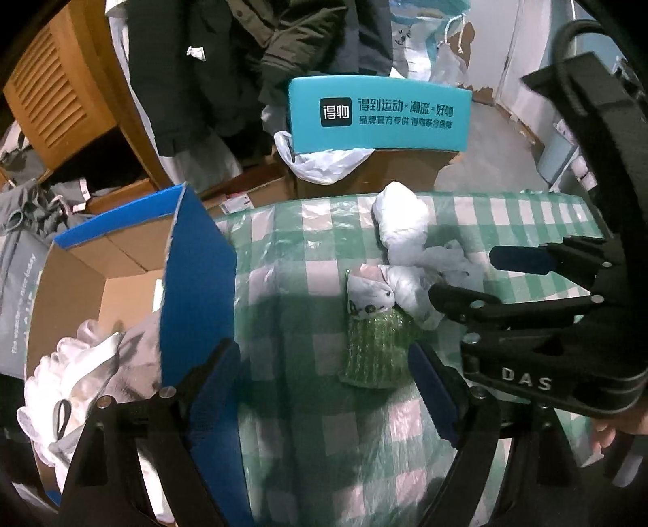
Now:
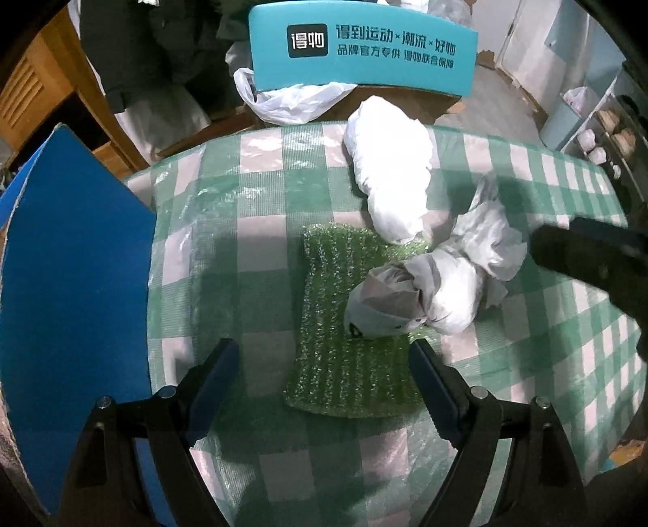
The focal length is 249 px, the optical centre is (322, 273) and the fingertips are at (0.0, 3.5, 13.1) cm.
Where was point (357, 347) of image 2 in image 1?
[383, 342]
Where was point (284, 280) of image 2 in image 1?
[338, 301]
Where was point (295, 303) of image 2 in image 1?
[345, 315]
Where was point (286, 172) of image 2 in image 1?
[335, 230]
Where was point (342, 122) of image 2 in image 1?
[369, 193]
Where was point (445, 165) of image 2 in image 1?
[439, 222]
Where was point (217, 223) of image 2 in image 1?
[292, 264]
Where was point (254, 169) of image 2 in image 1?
[313, 228]
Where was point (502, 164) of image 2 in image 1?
[484, 215]
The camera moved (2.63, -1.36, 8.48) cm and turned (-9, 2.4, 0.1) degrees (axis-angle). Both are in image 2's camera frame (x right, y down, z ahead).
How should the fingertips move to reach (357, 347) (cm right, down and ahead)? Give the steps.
In image 1: (383, 342)
Lens distortion: small
Without the rotation = (383, 342) rotated by (9, -2.4, -0.1) degrees = (370, 301)
Shift in y = 301 - 347 = -46 px
Pixels from centre = 301 - 273 = 28 px
Depth = (focal length × move down - pixels from centre × move ahead) / shift = (249 × (-1.36) - 28 × 8.48) / (-46) = (-338.64 - 237.44) / (-46) = -576.08 / (-46) = 12.5 cm
Right of the camera ≈ 1.8 cm
Down from the camera ≈ 3.9 cm
Offset = (right, down, depth) - fingertips = (1.8, 3.9, 12.5) - (0.0, 3.5, 13.1) = (1.8, 0.4, -0.6) cm
Would the fingertips close on that exact spot? yes
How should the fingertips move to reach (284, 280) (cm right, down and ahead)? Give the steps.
In image 1: (338, 301)
Lens distortion: small
Without the rotation = (338, 301) rotated by (9, -2.4, -0.1) degrees = (327, 262)
Shift in x = 327 - 284 = 43 px
Pixels from centre = 327 - 322 = 5 px
Depth = (focal length × move right - pixels from centre × move ahead) / shift = (249 × 2.63 - 5 × 8.48) / 43 = (654.87 - 42.4) / 43 = 612.47 / 43 = 14.2 cm
Right of the camera = (x - centre x) × depth / focal length = (284 - 322) × 14.2 / 249 = -2.2 cm
Down from the camera = (y - centre y) × depth / focal length = (280 - 273) × 14.2 / 249 = 0.4 cm
Offset = (right, down, depth) - fingertips = (-2.2, 0.4, 14.2) - (0.0, 3.5, 13.1) = (-2.2, -3.1, 1.1) cm
Would the fingertips close on that exact spot? no
